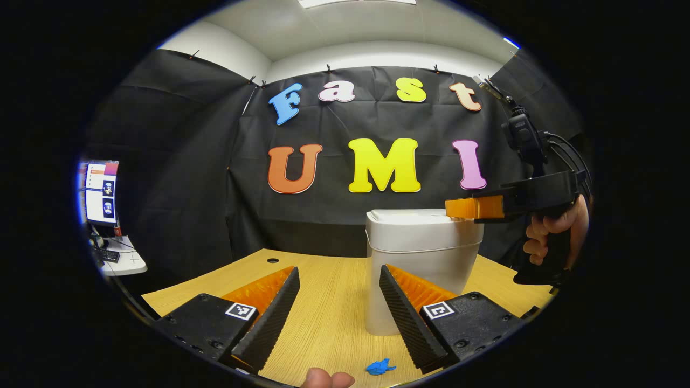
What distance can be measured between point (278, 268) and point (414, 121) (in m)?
0.96

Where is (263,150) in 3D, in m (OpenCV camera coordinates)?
(-0.433, -0.292, 0.834)

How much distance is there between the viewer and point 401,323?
0.253ft

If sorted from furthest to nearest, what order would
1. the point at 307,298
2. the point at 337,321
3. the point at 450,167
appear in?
the point at 450,167 → the point at 307,298 → the point at 337,321

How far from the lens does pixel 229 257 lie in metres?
0.71

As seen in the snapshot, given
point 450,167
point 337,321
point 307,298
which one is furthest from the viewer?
point 450,167

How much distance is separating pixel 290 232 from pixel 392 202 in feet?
1.59

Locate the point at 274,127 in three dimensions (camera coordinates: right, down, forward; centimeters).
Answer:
(-38.9, -44.9, 84.6)

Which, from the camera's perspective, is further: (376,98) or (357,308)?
(376,98)

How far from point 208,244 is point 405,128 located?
116.3 cm

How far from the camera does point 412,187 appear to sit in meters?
0.73

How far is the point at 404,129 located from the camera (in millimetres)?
752

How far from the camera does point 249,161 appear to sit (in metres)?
0.80

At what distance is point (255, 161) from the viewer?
31.74 inches

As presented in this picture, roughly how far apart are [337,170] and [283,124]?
1.484 ft

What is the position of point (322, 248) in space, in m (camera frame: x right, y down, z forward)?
(-0.092, 0.256, 0.730)

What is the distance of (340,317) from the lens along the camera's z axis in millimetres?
299

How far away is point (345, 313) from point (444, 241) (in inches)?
11.70

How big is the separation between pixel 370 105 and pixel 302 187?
60.3cm

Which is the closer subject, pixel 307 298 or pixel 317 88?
pixel 307 298

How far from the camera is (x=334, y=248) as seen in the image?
0.72m

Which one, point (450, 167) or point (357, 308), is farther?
point (450, 167)

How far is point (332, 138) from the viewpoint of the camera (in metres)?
0.80
